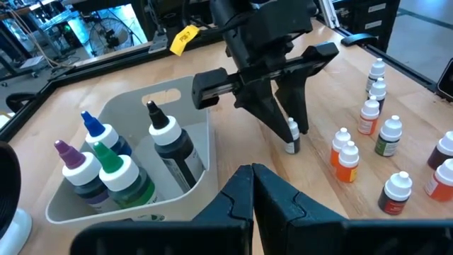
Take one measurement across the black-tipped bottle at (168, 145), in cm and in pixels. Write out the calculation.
Actual size ≈ 3.1 cm
Edge pixels: (157, 153), (187, 134)
Size in pixels = √((187 − 157)² + (153 − 134)²) = 36 px
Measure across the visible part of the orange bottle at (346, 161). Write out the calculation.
Actual size ≈ 1.7 cm
Edge pixels: (339, 160), (357, 163)
Size in pixels = √((357 − 339)² + (163 − 160)²) = 18 px
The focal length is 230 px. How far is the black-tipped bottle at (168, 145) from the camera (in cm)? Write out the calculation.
Depth = focal length × actual size ÷ size in pixels = 230 × 3.1 ÷ 36 = 19.8 cm
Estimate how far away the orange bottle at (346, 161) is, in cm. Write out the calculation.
Depth = focal length × actual size ÷ size in pixels = 230 × 1.7 ÷ 18 = 21.7 cm
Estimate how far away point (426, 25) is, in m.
2.39
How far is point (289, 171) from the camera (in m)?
0.27
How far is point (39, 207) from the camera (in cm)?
31.2
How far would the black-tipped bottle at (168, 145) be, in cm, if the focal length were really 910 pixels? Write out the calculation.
Depth = focal length × actual size ÷ size in pixels = 910 × 3.1 ÷ 36 = 78.4 cm
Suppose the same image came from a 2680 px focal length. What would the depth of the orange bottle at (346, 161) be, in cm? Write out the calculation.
Depth = focal length × actual size ÷ size in pixels = 2680 × 1.7 ÷ 18 = 253.1 cm
